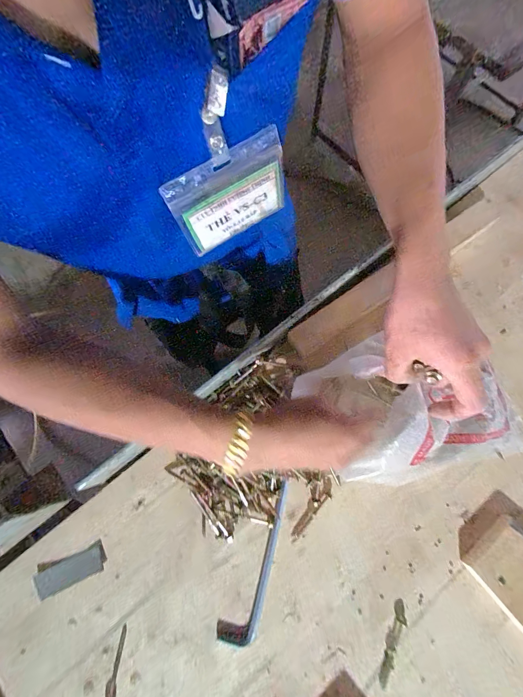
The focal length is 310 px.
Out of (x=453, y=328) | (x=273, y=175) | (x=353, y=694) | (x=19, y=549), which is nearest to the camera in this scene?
(x=453, y=328)

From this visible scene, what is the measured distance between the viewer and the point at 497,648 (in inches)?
12.87

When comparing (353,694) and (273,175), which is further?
(353,694)

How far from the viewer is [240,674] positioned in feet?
1.067

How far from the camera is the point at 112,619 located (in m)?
0.341

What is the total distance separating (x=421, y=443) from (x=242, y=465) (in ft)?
0.546

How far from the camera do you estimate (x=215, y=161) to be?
0.227 m

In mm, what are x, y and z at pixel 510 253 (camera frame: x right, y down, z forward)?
(370, -142, 455)

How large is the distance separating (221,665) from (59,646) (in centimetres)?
17.9

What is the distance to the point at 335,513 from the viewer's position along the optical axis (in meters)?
0.360

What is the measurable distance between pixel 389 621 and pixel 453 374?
29.5 cm

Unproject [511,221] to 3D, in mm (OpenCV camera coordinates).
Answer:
(386, -195, 472)

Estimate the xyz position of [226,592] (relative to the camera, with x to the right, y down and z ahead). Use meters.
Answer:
(-0.039, 0.275, 0.344)

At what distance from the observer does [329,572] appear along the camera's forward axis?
13.72 inches

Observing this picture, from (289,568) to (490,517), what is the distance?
0.238 meters

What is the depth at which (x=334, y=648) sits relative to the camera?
32.9 centimetres

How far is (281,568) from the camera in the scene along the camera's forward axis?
0.348m

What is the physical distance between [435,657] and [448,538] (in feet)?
0.384

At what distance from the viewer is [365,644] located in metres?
0.329

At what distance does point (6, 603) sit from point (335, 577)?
367mm

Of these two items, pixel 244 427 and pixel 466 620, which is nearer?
pixel 244 427

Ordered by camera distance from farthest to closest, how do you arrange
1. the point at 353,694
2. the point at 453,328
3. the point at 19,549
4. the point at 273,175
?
1. the point at 19,549
2. the point at 353,694
3. the point at 273,175
4. the point at 453,328

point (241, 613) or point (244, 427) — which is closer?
point (244, 427)
